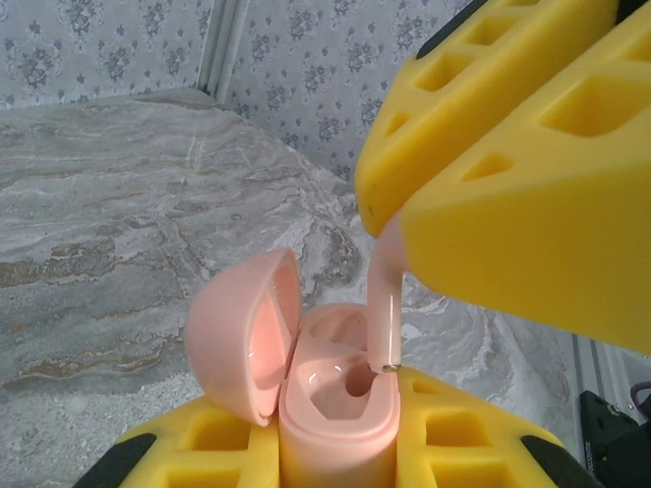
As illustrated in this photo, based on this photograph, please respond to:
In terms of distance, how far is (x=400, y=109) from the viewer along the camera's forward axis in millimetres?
74

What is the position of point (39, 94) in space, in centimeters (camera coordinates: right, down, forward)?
(-36.9, -19.1, 49.9)

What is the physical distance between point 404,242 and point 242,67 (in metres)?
0.771

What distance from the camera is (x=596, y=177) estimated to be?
43 millimetres

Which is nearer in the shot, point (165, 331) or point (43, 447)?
point (43, 447)

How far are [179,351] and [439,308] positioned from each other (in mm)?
309

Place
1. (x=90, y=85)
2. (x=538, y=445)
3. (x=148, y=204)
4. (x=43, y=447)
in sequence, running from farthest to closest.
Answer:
(x=90, y=85)
(x=148, y=204)
(x=43, y=447)
(x=538, y=445)

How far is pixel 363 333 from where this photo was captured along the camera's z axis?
0.093m

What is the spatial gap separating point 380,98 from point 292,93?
0.166 meters

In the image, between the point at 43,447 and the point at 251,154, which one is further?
the point at 251,154

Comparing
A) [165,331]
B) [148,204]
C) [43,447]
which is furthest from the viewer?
[148,204]

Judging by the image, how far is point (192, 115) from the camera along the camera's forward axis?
0.618 meters

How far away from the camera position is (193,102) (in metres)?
0.656

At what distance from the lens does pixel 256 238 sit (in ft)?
1.491

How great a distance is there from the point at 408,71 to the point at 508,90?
0.021 m

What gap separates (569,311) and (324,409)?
0.042 meters

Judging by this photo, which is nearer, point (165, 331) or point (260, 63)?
point (165, 331)

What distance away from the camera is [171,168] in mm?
492

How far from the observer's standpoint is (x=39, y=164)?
0.407 m

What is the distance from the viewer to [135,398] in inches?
10.76

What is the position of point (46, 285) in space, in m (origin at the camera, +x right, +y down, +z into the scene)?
(-0.223, 0.032, 0.310)

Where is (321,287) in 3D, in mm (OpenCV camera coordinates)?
(-9, 46, 435)

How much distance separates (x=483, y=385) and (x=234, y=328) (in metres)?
0.419
